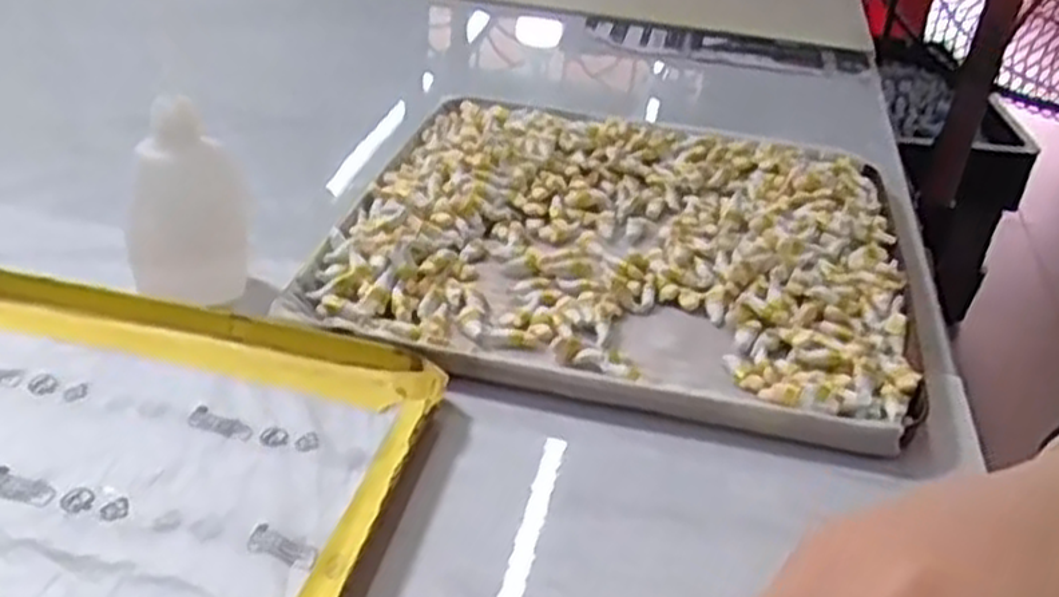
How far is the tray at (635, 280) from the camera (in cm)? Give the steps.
Endpoints: (280, 292), (926, 419)
Actual size ≈ 28.9 cm
Size in the image = sqrt((926 - 280)^2 + (419 - 292)^2) = 658 px
Focal length ≈ 990 px
Distance from the camera = focal length * actual size / size in the image = 990 * 28.9 / 658 = 43.5 cm
